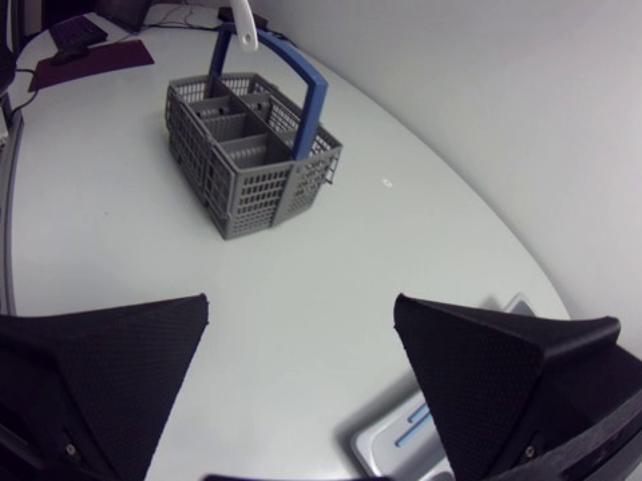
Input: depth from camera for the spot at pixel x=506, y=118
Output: Roughly 56.9 centimeters
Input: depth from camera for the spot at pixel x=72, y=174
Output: Roughly 33.0 centimeters
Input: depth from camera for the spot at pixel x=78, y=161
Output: Roughly 34.7 centimeters
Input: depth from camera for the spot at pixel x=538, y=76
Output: Roughly 46.6 centimeters
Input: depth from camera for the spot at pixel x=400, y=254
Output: Roughly 45.2 centimeters
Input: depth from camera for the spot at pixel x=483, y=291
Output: Roughly 46.6 centimeters
